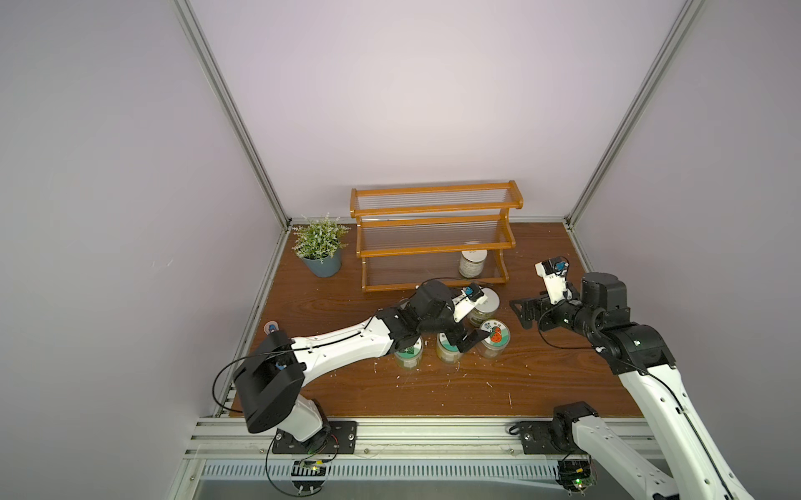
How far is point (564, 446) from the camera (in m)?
0.690
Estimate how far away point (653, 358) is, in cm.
45.2
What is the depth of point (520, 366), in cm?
86.4
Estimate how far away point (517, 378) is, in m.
0.844
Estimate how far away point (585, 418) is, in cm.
63.8
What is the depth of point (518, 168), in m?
1.082
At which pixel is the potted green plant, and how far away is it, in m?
(319, 244), 0.965 m
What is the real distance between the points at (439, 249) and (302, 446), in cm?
60.0
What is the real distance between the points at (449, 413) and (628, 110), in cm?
102.5
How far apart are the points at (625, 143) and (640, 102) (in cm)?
13.2
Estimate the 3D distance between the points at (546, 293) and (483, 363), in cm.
34.7
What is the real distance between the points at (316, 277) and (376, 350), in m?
0.582
